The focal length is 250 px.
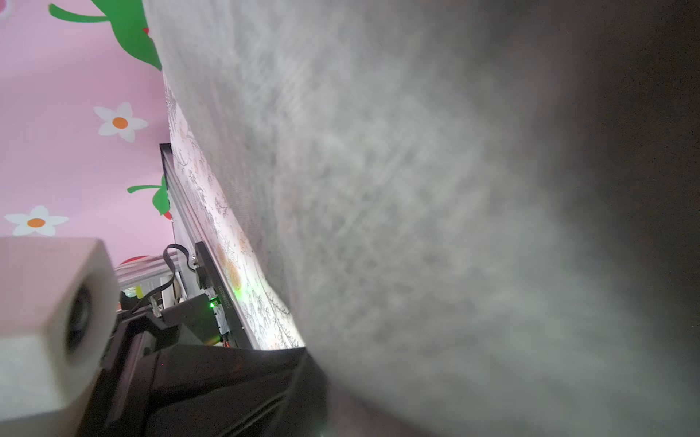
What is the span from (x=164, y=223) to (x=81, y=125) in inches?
8.73

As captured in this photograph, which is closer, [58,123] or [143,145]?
[58,123]

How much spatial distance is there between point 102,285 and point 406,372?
95 millimetres

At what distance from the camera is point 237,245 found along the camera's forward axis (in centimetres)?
24.2

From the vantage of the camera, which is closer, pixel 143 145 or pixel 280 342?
pixel 280 342

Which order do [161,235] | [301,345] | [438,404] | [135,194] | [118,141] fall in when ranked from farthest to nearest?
[161,235] → [135,194] → [118,141] → [301,345] → [438,404]

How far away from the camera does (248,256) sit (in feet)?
0.730

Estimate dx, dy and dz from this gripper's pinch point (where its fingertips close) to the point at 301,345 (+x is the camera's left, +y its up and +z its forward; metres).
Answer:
(0.033, -0.036, 0.081)

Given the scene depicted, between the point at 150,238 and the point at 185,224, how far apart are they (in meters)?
0.197

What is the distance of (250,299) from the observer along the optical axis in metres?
0.251

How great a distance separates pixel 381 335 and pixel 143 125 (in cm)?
50.9

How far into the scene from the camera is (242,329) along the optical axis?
0.959ft

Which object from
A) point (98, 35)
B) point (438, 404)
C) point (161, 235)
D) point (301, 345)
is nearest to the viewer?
point (438, 404)

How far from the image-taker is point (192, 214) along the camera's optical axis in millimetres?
368

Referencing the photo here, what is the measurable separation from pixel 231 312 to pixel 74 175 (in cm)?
35.7

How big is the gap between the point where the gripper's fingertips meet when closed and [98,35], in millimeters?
476

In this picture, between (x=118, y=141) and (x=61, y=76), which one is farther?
(x=118, y=141)

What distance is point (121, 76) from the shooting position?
35.4 cm

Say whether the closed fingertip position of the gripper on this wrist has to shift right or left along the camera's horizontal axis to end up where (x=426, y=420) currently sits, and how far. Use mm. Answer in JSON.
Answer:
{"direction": "right", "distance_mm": 19}

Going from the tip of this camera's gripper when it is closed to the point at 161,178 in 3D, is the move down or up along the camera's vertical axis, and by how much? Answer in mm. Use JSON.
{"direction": "up", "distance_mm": 119}

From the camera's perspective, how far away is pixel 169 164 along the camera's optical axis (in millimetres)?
425

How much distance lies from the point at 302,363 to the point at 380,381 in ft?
0.102

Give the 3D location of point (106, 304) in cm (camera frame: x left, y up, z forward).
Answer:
(7.6, -2.6, 7.7)

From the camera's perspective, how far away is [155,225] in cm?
52.6

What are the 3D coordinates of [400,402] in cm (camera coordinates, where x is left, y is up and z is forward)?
(-1.5, -4.6, 6.5)

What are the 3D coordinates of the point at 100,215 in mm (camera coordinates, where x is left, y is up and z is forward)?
(457, 2, 456)

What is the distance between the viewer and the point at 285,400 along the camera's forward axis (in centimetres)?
6.9
